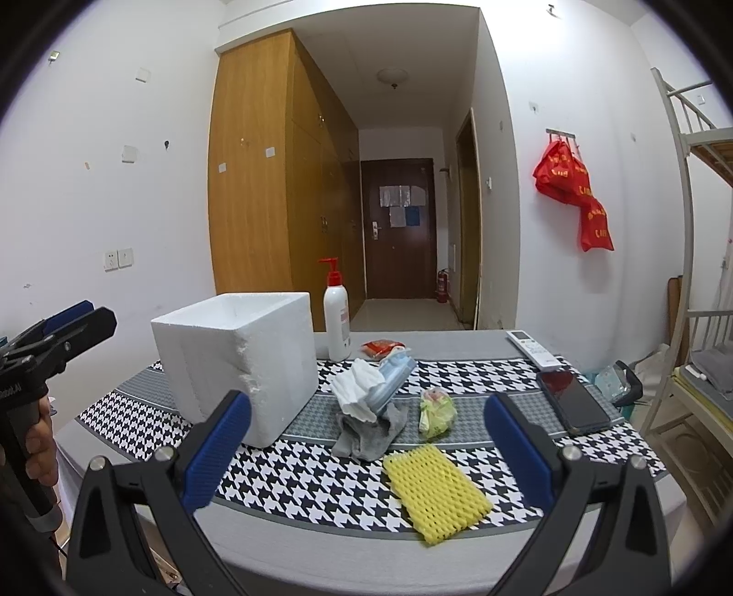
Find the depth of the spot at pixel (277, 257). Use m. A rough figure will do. 1.59m
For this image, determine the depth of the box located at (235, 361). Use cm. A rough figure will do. 27cm
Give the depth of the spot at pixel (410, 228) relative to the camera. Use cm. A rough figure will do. 384cm
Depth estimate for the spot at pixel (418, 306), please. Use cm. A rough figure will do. 374cm
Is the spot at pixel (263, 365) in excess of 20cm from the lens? Yes
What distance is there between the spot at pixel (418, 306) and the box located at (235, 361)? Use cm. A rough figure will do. 357cm
